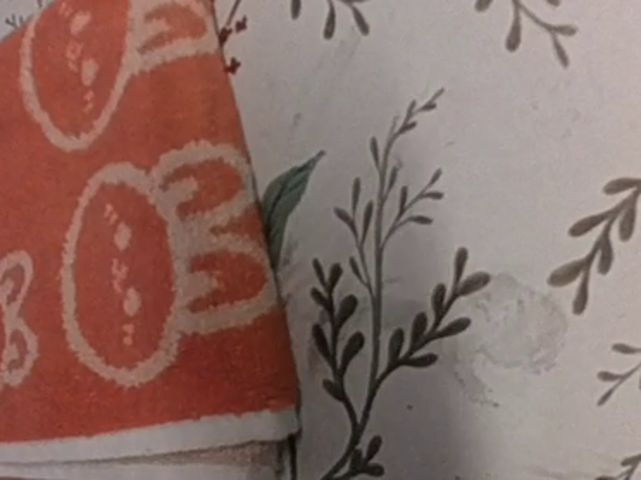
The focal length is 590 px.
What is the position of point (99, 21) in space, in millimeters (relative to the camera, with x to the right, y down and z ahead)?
(-53, -54, 130)

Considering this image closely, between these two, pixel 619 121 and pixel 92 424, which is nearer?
pixel 619 121

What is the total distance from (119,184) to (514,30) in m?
0.09

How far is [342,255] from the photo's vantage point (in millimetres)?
114

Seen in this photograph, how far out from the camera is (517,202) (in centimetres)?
9.8

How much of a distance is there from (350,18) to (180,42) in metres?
0.04

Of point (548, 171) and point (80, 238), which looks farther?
point (80, 238)

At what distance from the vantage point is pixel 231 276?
0.11 m

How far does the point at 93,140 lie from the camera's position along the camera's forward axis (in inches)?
5.20

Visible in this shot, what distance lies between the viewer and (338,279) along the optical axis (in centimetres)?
11.4

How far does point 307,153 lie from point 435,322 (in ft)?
0.14

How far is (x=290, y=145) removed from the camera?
123 mm

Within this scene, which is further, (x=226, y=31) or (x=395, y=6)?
(x=226, y=31)

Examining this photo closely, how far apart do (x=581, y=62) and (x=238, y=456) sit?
10.0 centimetres

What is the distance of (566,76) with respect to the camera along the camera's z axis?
96mm

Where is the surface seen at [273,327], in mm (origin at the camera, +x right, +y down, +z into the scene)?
(-9, 17, 113)

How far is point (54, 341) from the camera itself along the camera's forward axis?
0.14 meters

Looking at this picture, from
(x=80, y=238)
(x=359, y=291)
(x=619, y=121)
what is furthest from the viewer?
(x=80, y=238)

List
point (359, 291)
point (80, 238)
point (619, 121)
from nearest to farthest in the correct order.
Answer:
1. point (619, 121)
2. point (359, 291)
3. point (80, 238)

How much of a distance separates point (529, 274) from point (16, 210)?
0.436 feet

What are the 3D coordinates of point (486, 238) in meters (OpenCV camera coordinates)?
(0.029, -0.001, 0.101)

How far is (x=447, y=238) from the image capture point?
0.342 ft

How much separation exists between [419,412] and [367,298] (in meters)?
0.02
